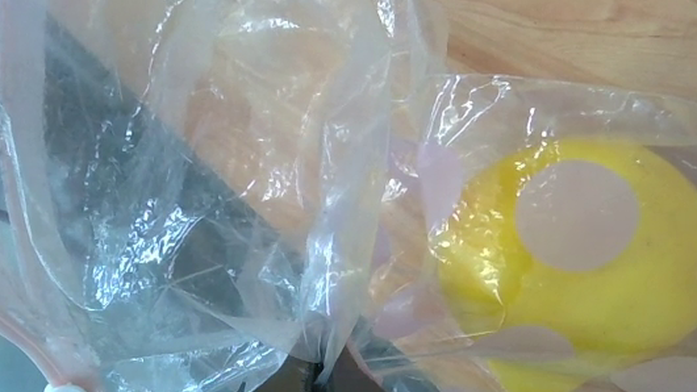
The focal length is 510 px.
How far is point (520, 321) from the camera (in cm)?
17.4
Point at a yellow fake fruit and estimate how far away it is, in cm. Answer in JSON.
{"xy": [625, 309], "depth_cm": 15.8}
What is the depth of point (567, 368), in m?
0.18
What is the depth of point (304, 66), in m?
0.25
